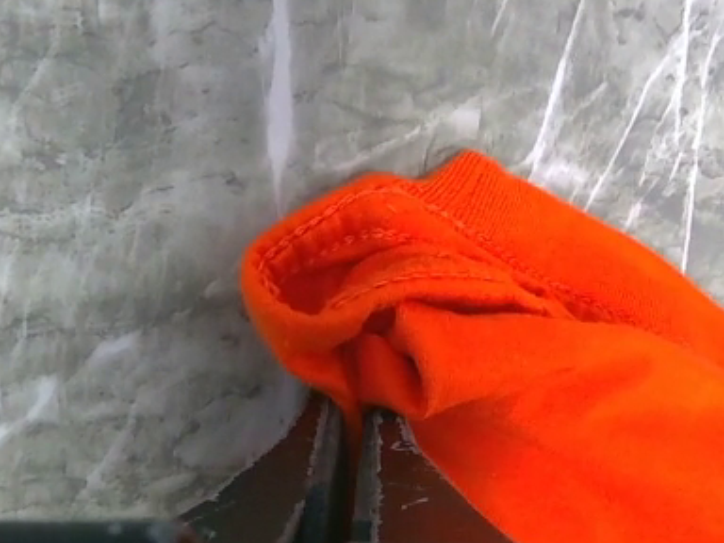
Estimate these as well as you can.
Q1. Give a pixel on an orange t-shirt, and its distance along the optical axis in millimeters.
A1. (583,400), 150 mm

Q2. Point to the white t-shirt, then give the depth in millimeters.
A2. not in view

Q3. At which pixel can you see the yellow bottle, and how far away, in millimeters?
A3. yellow bottle not found

